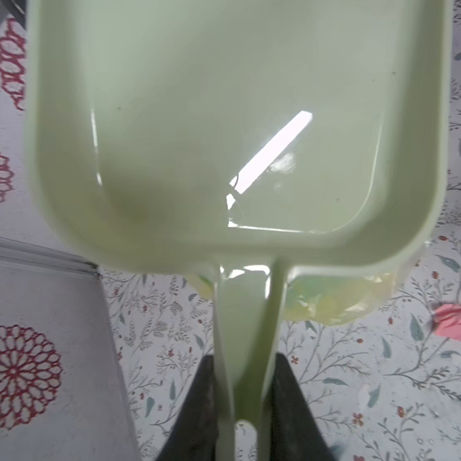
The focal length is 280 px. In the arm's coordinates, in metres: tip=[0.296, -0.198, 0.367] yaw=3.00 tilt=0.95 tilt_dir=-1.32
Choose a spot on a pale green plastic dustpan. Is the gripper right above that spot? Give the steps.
Pale green plastic dustpan: at (238, 118)
Going straight down, the gripper lands at: (363, 341)
Offset right in the picture ≈ 0.015 m (as if seen from straight overhead; perspective puts the point's pixel left of the landing spot)
Offset up in the picture ≈ 0.073 m
Picture right, in the arm's axes = (cos(yaw), sin(yaw)) = (cos(3.00), sin(3.00)) = (-0.990, 0.141)
Picture up, in the arm's axes = (-sin(yaw), cos(yaw)) = (-0.141, -0.990)
Move = offset right × picture right + offset up × picture up = 0.015 × (-0.990, 0.141) + 0.073 × (-0.141, -0.990) = (-0.025, -0.070) m
Target = tip + move = (0.296, -0.198) + (-0.025, -0.070) = (0.271, -0.268) m
Distance to move = √((-0.025)² + (-0.070)²) = 0.074 m
Lined up (within 0.02 m)? 0.074 ≥ 0.02, so no
